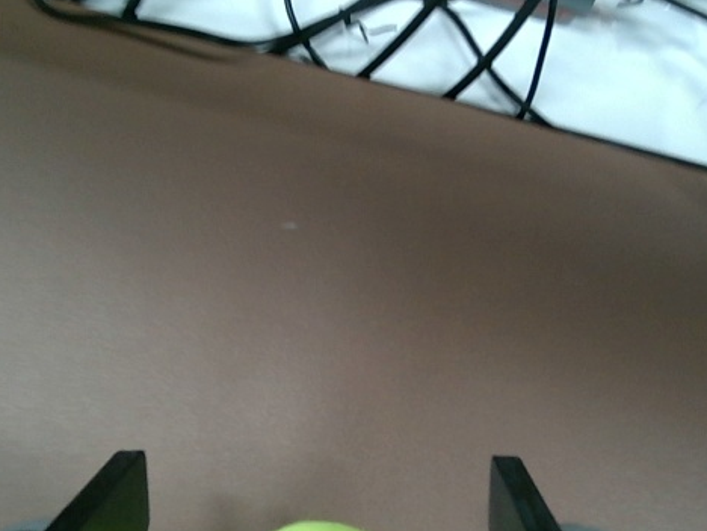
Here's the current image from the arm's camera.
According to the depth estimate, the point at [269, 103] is 11 inches from the camera.
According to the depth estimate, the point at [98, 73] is 11 inches from the camera.
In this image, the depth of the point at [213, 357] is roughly 9 inches.
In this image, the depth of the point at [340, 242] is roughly 10 inches.
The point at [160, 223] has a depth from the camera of 10 inches.
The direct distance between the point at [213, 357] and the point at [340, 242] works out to 3 inches.
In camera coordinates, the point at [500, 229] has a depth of 11 inches.
